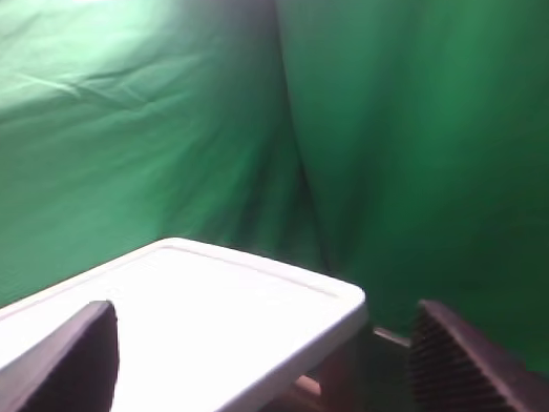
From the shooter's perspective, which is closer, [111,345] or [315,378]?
[111,345]

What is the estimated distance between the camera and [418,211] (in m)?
0.511

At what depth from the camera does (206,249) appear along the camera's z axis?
1.494ft

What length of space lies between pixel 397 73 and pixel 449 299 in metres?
0.225

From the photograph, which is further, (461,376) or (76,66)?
(76,66)

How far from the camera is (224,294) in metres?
0.362

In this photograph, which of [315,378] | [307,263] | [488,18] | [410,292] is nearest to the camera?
[315,378]

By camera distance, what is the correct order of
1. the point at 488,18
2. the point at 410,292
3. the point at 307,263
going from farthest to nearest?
the point at 307,263
the point at 410,292
the point at 488,18

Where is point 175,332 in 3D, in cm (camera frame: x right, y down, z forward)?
(-6.1, 7.9, 32.1)

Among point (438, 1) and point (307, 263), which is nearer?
point (438, 1)

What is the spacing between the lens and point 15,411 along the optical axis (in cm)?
7.0

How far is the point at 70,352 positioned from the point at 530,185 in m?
0.416

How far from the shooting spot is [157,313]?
1.151ft

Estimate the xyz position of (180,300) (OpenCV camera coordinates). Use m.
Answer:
(-0.067, 0.067, 0.365)

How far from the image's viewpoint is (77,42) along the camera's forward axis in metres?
0.431

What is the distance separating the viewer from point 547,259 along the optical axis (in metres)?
0.437

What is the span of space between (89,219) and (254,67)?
0.244 metres

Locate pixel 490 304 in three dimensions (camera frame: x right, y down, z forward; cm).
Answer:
(19.9, 9.0, 48.7)

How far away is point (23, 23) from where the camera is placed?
0.402 metres

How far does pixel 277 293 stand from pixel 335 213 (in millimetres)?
259

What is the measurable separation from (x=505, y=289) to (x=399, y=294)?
0.117m

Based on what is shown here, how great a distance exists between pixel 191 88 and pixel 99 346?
0.445 metres

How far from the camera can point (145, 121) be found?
0.484 m
